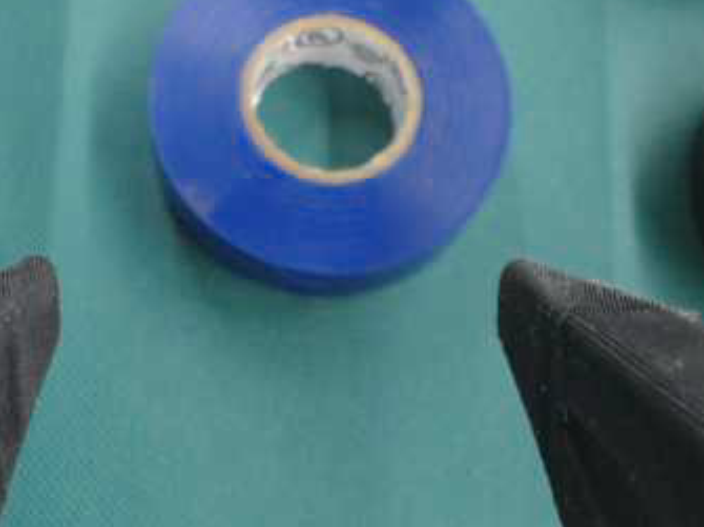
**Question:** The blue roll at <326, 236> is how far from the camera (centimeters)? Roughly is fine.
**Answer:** 26 centimeters

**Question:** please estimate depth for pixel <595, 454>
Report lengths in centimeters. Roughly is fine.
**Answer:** 14 centimeters

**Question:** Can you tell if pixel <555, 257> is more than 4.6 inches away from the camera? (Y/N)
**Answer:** Y

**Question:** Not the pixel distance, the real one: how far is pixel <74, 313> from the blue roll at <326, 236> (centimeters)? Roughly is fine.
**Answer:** 5 centimeters

